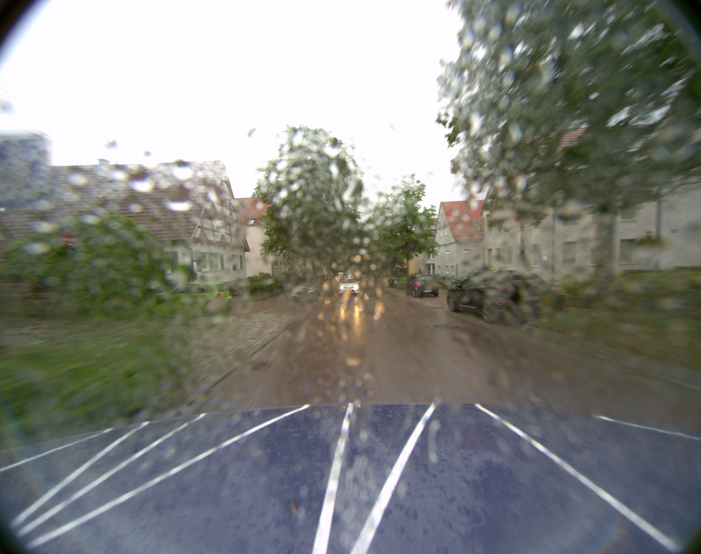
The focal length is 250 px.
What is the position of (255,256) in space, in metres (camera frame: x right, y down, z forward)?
(-12.28, -2.93, 31.34)

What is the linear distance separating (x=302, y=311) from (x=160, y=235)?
419 inches

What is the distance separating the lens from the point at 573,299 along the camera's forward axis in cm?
970

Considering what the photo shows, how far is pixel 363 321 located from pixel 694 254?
12.5 m

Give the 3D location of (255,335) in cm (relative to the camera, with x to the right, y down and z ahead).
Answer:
(-294, 169, 752)

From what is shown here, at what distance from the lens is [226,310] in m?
13.2

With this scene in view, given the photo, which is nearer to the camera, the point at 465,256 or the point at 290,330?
the point at 290,330

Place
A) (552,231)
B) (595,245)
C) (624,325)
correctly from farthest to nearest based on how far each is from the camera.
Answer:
(552,231) → (595,245) → (624,325)

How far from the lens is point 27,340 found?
6.71 metres

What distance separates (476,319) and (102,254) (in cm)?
1381

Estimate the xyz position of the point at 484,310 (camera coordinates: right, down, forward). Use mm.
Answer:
(4033, 948, 7463)

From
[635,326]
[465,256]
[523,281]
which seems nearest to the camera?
[635,326]

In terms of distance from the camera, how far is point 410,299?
16792 mm

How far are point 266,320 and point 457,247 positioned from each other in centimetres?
2567

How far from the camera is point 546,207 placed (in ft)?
20.4

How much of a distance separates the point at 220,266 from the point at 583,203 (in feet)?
67.3

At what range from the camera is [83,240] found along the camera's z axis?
356 inches

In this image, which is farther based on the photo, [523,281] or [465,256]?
[465,256]

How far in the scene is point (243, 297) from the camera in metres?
15.7

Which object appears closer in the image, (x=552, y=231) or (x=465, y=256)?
(x=552, y=231)

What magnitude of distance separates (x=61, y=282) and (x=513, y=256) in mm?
25964

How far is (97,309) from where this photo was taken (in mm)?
8768

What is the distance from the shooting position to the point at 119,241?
30.3ft
